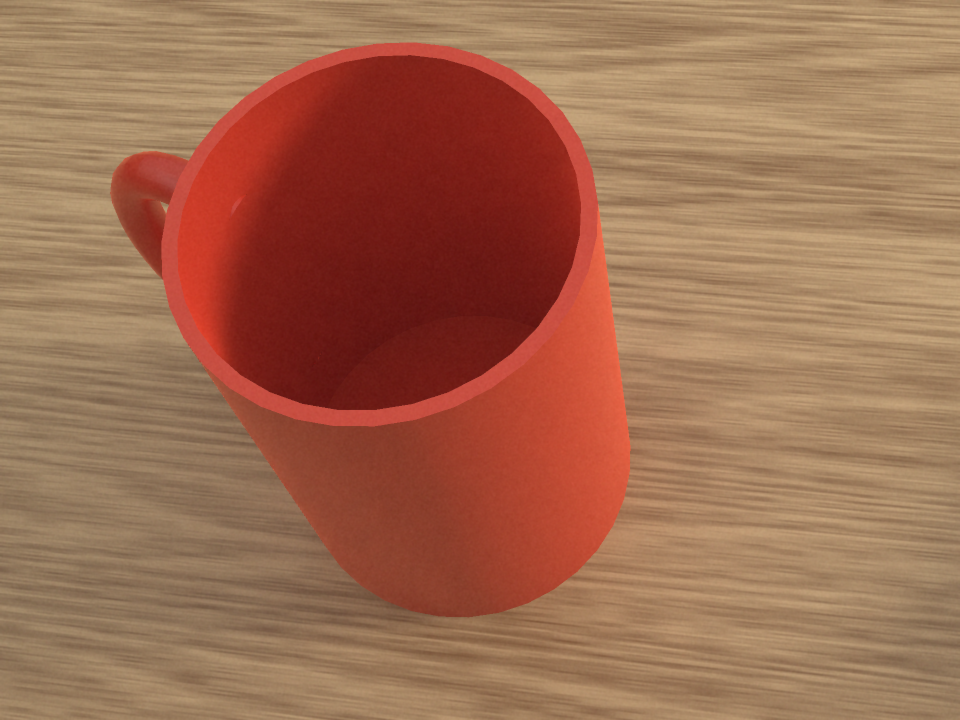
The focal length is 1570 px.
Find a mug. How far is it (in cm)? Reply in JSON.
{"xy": [402, 295], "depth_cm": 38.0}
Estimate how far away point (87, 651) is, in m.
0.373
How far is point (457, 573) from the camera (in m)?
0.336
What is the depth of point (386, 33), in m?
0.442
